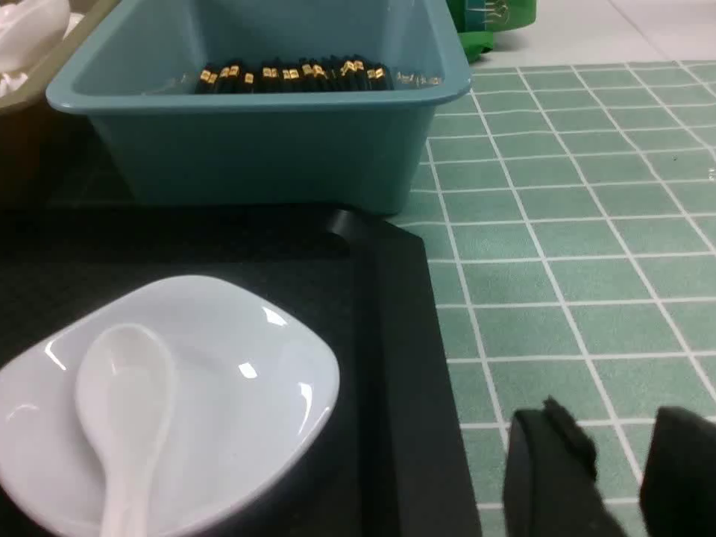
Distance of the white spoon near x=121, y=403 from camera < 530 millimetres?
=> Yes
Distance of the green gridded tablecloth near x=607, y=246 from camera < 700 millimetres?
=> Yes
Distance of the surface at x=362, y=160 from camera < 500 millimetres?
=> Yes
